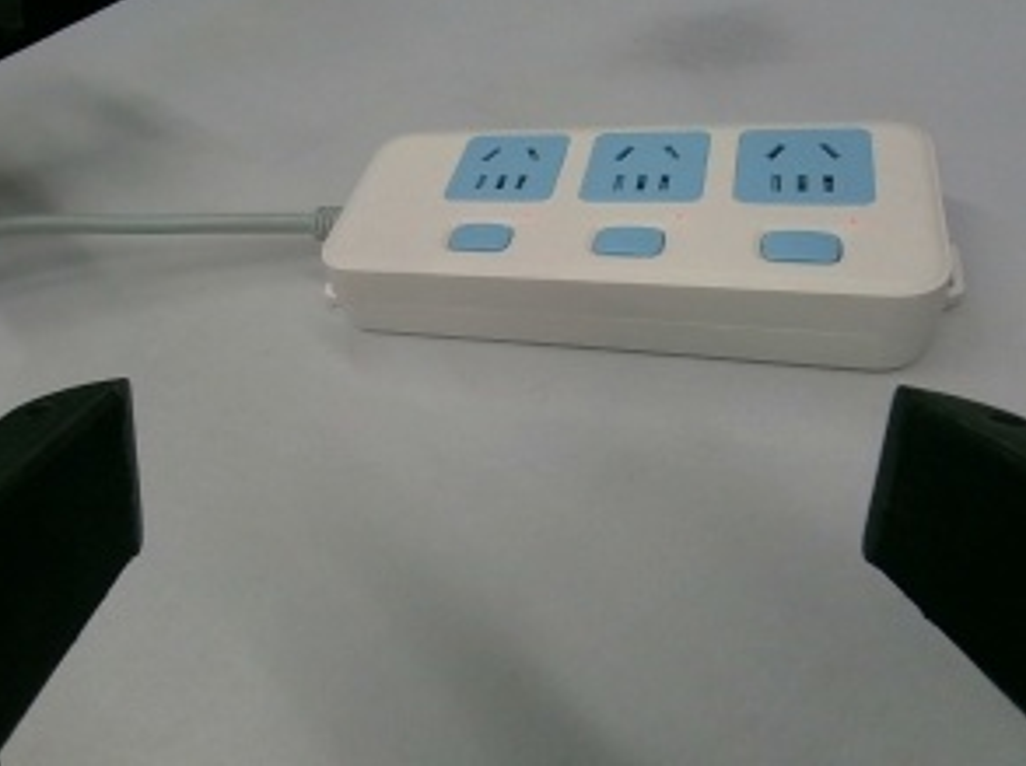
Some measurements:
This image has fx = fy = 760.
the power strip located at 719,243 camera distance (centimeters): 19.6
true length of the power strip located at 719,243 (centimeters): 16.4
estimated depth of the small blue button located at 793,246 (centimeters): 18.9
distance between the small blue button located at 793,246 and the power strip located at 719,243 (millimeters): 17
